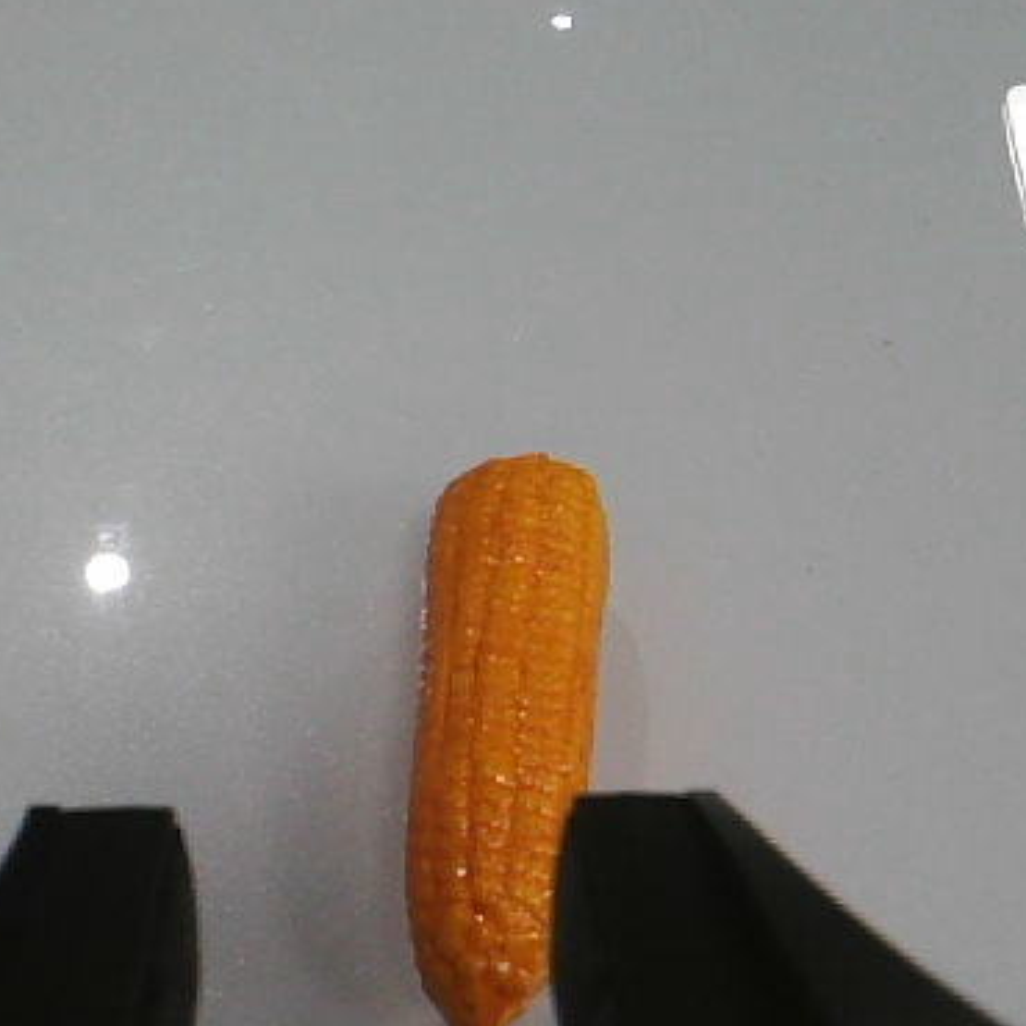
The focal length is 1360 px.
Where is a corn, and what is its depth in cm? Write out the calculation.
Location: (506, 727)
Edges: (413, 743), (592, 756)
Size in pixels = √((592 - 413)² + (756 - 743)²) = 179 px
True size ≈ 3.9 cm
Distance = focal length · true size / size in pixels = 1360 · 3.9 / 179 = 29.6 cm
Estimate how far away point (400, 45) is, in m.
0.481
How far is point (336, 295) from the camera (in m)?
0.419
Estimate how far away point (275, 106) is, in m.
0.466
